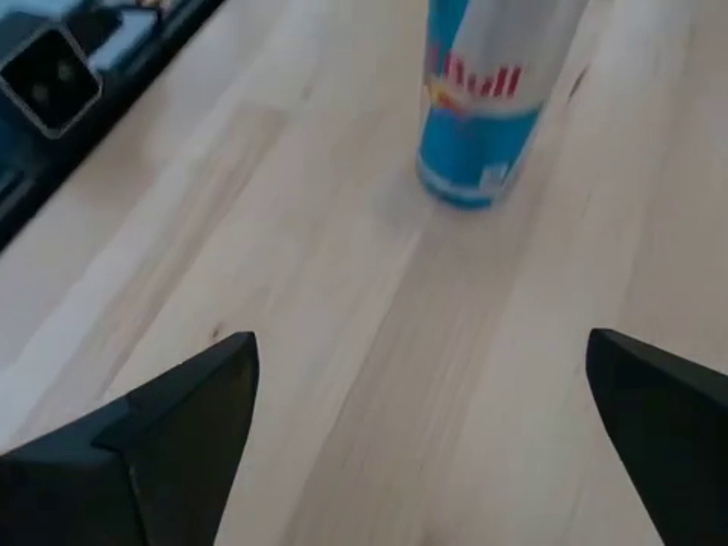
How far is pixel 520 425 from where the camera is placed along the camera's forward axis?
189 mm

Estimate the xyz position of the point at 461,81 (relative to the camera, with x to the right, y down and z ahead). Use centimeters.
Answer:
(3.4, -6.7, 17.1)

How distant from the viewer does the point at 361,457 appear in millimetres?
187

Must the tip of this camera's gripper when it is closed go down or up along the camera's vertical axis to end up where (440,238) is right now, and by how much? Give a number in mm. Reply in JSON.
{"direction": "up", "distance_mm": 34}

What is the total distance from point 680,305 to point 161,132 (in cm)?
26.9

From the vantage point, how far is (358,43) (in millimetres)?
294

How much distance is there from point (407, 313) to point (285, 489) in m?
0.084

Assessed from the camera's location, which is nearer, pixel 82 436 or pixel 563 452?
pixel 82 436

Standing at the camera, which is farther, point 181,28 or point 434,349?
point 181,28

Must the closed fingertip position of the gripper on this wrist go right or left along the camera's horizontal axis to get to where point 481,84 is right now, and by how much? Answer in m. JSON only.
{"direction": "right", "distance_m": 0.028}

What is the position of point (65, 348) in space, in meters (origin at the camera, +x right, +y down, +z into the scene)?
(-0.129, 0.033, 0.216)

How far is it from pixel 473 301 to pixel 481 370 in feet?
0.101

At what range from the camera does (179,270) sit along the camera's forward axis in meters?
0.230

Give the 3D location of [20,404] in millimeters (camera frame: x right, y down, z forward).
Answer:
(-142, 54, 206)

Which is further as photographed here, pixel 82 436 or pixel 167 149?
pixel 167 149

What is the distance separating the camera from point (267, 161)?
0.256m

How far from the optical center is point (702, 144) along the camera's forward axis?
0.801 feet

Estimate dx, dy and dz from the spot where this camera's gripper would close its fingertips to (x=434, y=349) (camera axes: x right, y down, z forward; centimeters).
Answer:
(1.6, 1.3, 9.6)

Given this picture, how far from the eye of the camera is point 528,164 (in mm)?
246

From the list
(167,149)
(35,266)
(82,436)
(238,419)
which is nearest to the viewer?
(82,436)

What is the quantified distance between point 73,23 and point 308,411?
0.748ft

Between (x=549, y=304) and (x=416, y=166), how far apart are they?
0.094 metres

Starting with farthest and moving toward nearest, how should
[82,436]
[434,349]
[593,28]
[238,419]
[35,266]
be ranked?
1. [593,28]
2. [35,266]
3. [434,349]
4. [238,419]
5. [82,436]

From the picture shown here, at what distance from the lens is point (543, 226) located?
0.228m

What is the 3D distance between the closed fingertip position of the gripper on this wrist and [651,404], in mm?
45

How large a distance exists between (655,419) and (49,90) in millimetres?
284

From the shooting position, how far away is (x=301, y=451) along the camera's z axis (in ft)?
0.623
